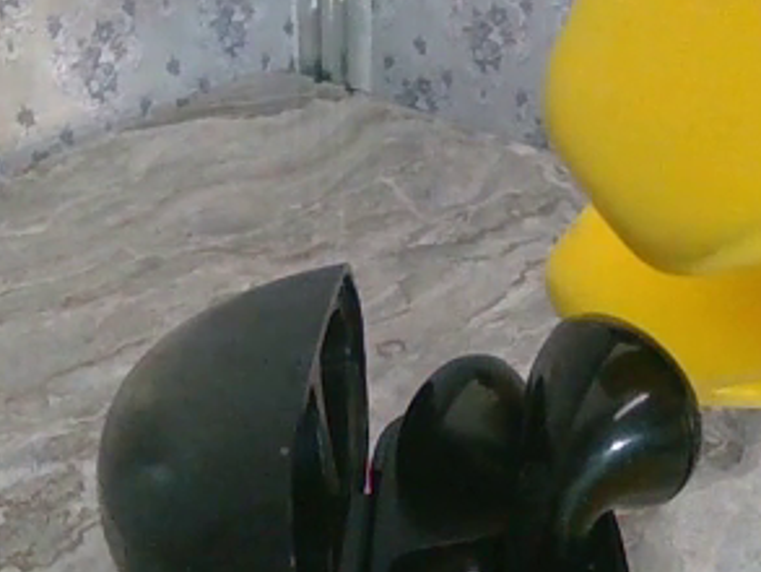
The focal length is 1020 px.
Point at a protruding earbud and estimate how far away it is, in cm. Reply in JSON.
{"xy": [609, 443], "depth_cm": 7.1}
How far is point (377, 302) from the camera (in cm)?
47.2
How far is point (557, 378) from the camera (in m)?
0.077
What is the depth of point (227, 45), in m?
0.708
